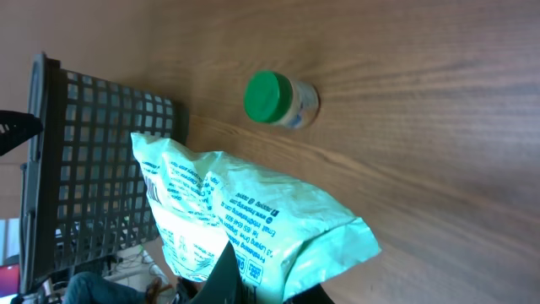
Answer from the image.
Input: Estimate the camera's range to the spot at pixel 380,140.
Output: 31.7 centimetres.
Input: How far does the spot at pixel 500,96 lie from the point of view of this shot?
Output: 24.1 centimetres.
Input: I'm trying to figure out if the spot at pixel 445,227 or the spot at pixel 215,84 is closer to the camera. Which?
Output: The spot at pixel 445,227.
Input: Tell me the distance from the camera to the spot at pixel 483,64.
Output: 25.1 centimetres.
Input: Using depth, how far is the spot at pixel 380,140 from the spot at pixel 500,96?
Output: 11.4 centimetres.
Input: Are the camera and the spot at pixel 101,247 less than 40 centimetres apart?
Output: Nope.
